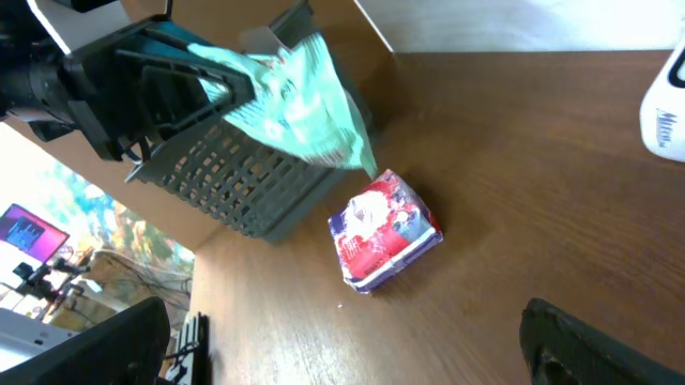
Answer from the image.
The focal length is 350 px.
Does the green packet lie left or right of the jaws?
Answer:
left
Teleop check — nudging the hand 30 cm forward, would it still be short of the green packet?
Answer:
No.
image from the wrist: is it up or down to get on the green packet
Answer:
up
